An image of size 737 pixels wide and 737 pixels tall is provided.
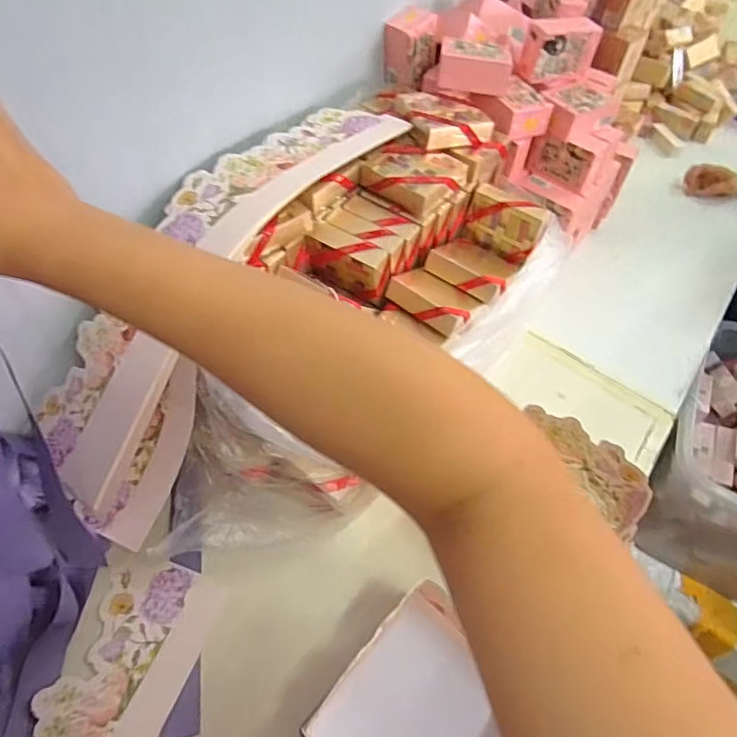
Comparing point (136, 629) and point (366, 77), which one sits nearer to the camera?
point (136, 629)

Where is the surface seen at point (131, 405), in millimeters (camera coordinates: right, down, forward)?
(-276, 42, 624)

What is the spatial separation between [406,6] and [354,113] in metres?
0.232

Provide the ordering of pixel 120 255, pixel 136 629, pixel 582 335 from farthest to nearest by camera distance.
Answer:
pixel 582 335 → pixel 136 629 → pixel 120 255

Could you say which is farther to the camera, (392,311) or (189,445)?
(392,311)

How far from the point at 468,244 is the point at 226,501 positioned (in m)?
0.525

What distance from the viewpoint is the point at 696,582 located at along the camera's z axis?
1052mm

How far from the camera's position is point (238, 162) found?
2.220 ft

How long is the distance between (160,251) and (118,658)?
1.835 ft

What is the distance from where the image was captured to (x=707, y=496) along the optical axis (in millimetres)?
886

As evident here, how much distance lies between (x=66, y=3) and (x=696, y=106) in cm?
143.1

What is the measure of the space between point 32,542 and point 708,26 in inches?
82.74

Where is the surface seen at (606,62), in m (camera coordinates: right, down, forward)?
(0.498, -0.641, 1.050)

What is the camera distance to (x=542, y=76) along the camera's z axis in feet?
2.763

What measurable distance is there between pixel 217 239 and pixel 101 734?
0.531 m

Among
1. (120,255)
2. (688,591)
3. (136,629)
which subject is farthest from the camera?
(688,591)

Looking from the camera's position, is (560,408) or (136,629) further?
(560,408)

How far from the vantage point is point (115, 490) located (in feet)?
2.061

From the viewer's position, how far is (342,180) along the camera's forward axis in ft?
2.337

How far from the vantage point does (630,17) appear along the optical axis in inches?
40.02

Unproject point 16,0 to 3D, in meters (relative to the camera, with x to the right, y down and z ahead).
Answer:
(-0.319, -0.334, 0.472)

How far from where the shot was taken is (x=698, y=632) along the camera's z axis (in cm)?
102.4

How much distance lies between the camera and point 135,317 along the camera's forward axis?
0.707 feet
